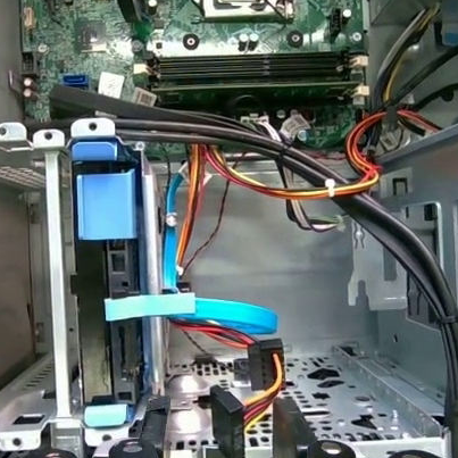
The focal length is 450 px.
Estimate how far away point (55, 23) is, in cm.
31.8
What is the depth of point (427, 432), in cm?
19.0
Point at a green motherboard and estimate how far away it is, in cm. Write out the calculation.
Position in the image: (198, 59)
Endpoints: (23, 54), (363, 54)
Size in pixels = 363 − 23 = 340 px
Real size ≈ 23.7 cm
Distance from the camera = focal length × real size / size in pixels = 450 × 23.7 / 340 = 31.4 cm
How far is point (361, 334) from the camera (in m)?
0.34
